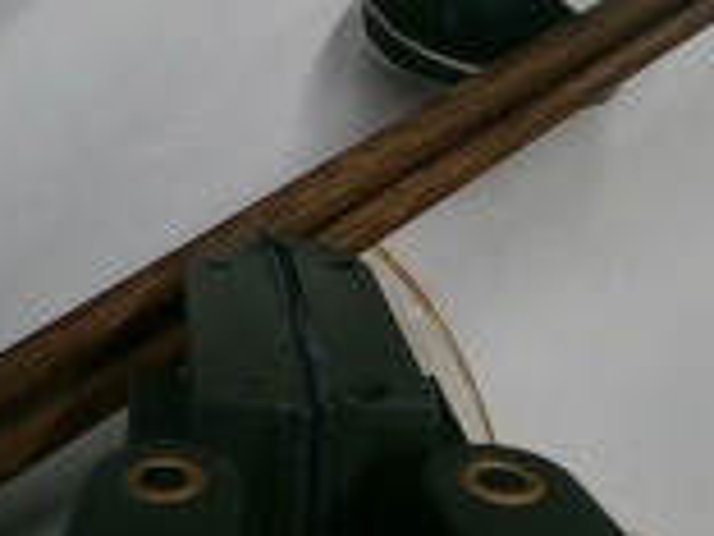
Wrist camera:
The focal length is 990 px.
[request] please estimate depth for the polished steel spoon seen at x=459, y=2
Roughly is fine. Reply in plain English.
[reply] Relative to the camera, the polished steel spoon seen at x=459, y=2 sits at a depth of 6 inches.
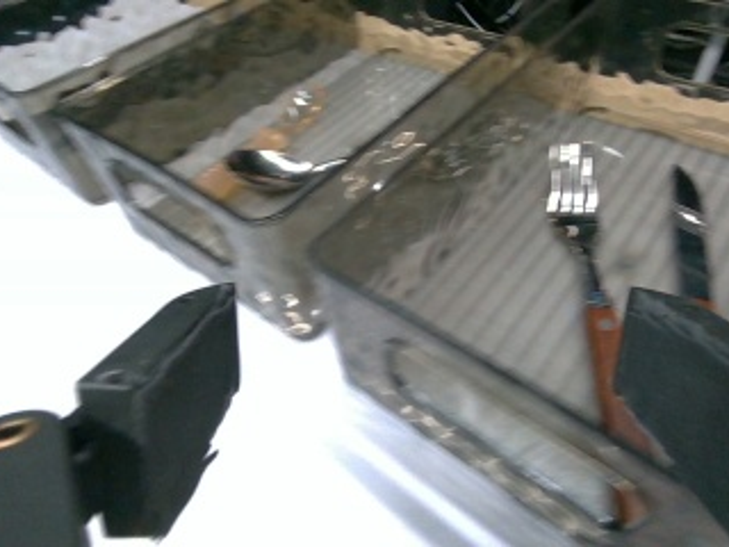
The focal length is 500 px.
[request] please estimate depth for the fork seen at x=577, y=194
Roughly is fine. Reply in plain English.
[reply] Relative to the camera, the fork seen at x=577, y=194 sits at a depth of 10 inches.
